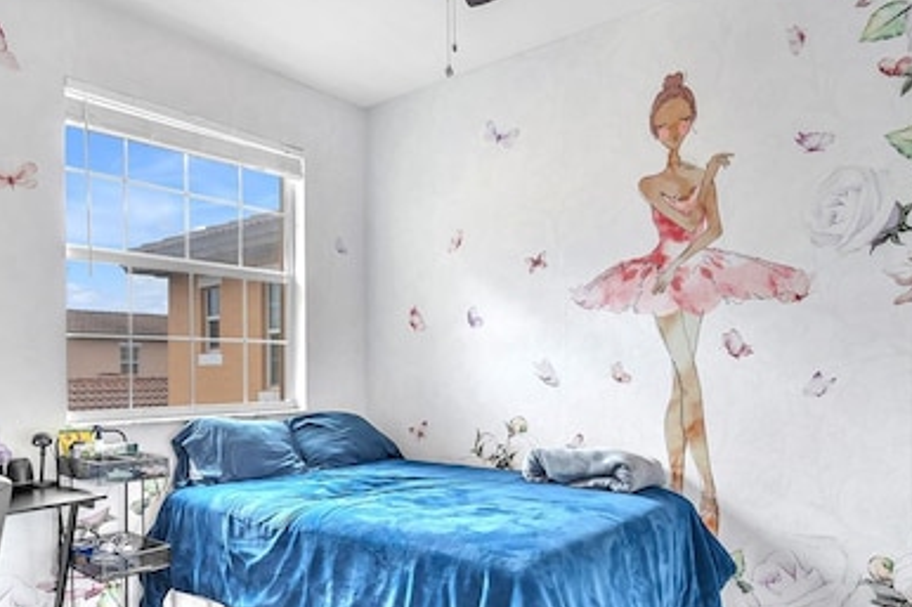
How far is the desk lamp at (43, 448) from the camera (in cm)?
295.1
